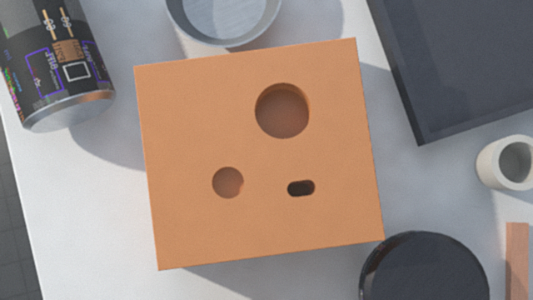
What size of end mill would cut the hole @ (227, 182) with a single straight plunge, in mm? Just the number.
21

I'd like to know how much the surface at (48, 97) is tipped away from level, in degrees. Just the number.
5

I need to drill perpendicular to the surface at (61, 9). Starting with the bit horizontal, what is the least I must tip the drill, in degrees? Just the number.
44

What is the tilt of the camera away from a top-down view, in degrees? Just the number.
5

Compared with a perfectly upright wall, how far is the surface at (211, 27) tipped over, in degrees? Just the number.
90

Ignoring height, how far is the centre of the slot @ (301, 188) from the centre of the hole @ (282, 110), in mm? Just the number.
51

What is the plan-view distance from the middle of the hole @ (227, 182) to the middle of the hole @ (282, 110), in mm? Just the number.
58

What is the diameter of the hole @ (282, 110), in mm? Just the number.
37

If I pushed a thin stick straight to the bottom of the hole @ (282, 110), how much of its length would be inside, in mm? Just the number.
25

